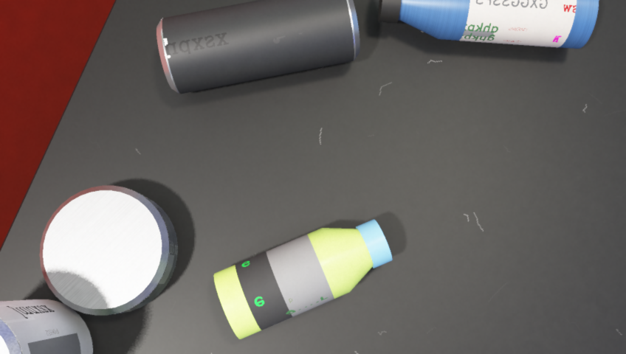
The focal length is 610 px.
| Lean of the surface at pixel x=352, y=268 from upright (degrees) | 52 |
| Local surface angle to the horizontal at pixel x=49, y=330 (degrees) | 90 |
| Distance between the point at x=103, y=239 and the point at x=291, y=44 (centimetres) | 17.8 |
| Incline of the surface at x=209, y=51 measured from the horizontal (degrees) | 26 |
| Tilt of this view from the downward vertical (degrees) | 10 |
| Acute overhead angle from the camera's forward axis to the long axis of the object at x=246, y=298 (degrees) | 67 |
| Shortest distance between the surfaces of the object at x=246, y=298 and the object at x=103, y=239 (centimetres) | 3.1 |
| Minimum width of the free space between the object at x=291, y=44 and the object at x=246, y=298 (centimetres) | 11.2 |
